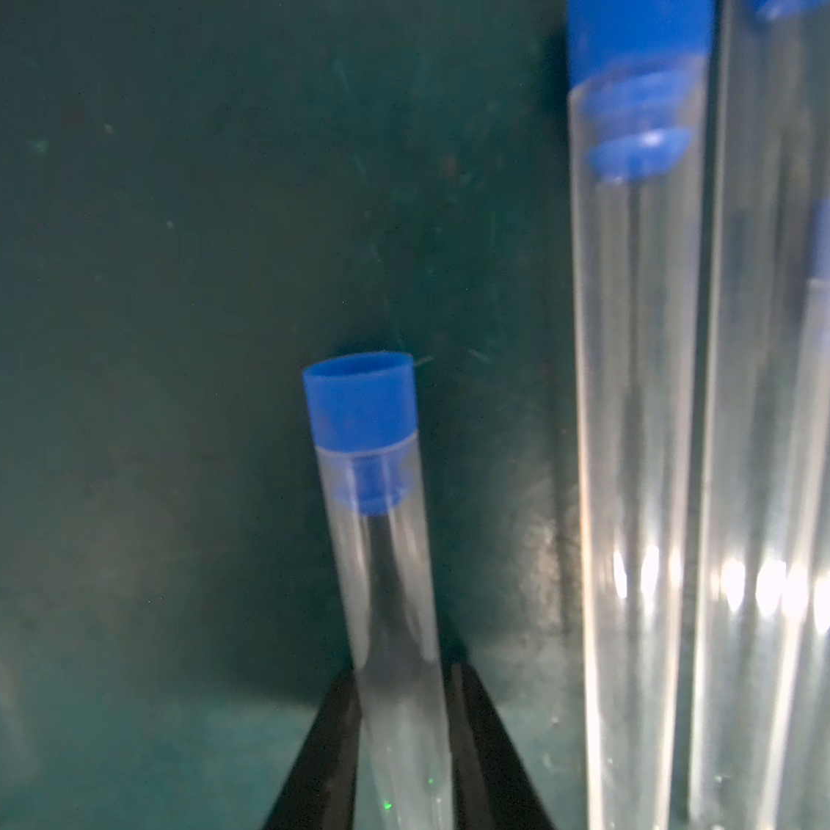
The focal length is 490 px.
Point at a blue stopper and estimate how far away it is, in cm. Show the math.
Location: (362, 401)
Edges: (315, 440), (416, 427)
Span in the image = sqrt((416 - 315)^2 + (440 - 427)^2) = 102 px
Real span: about 1.5 cm
Depth = focal length * real span / span in the image = 490 * 1.5 / 102 = 7.2 cm
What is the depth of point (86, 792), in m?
0.099
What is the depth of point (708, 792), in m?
0.094
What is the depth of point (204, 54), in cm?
6.3
